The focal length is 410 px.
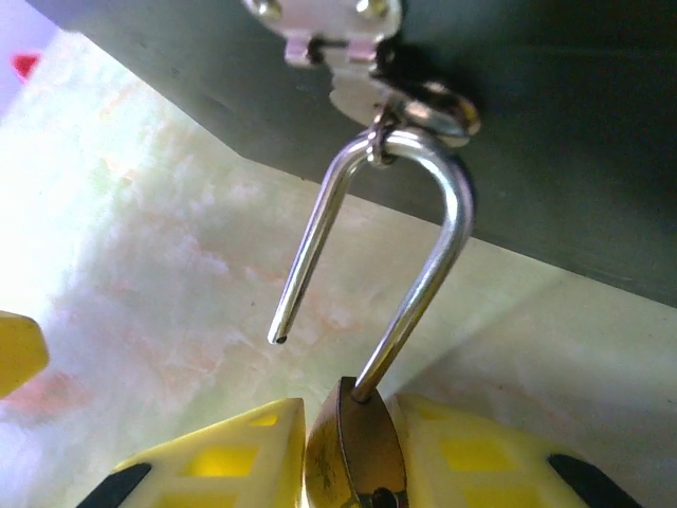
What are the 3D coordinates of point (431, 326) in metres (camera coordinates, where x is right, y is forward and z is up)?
(0.023, 0.105, -0.018)

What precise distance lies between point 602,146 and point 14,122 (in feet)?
1.564

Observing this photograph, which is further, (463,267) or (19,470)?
(19,470)

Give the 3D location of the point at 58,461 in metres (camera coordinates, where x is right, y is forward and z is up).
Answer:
(-0.114, 0.164, -0.083)

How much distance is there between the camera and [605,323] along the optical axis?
0.282ft

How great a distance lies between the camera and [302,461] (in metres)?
0.089

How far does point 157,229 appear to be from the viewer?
187 mm

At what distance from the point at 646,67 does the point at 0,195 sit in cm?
40.9

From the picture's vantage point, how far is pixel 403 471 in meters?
0.074

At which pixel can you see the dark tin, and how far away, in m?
(550, 159), 0.058 m

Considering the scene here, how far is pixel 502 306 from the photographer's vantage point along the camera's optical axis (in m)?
0.098

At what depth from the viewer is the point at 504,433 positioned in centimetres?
7.1

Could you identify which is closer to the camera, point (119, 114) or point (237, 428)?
point (237, 428)

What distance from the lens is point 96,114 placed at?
27.5 cm

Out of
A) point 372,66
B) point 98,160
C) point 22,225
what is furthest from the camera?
point 22,225

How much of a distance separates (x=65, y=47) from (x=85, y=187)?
22.5 centimetres

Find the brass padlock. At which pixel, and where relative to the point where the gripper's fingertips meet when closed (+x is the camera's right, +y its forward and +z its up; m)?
(355, 457), offset (0.001, -0.020, 0.000)

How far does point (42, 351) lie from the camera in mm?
118

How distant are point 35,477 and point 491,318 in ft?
0.629
